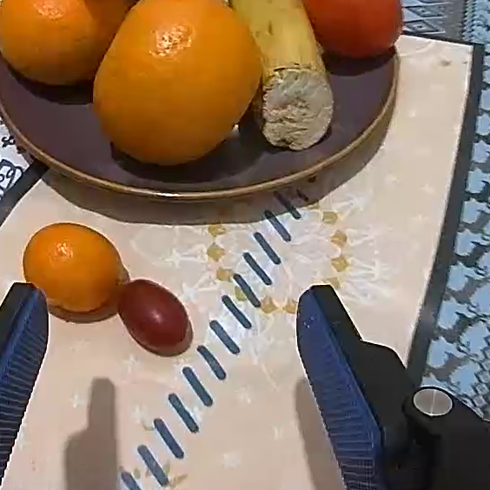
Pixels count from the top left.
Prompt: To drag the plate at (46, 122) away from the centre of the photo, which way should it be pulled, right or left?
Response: left

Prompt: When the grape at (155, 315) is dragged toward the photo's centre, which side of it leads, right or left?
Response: right

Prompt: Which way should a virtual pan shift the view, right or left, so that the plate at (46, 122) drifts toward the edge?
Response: right

